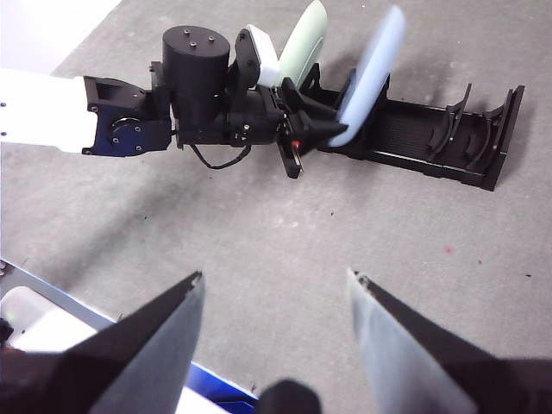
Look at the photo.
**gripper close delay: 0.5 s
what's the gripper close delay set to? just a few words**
0.5 s

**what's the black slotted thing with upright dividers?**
a dish rack

**Does the blue plate located at (372, 72) or the rack located at (431, 138) sit farther from the camera?**
rack

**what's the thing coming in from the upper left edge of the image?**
It's a robot arm with a black gripper and a white section.

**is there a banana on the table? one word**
No

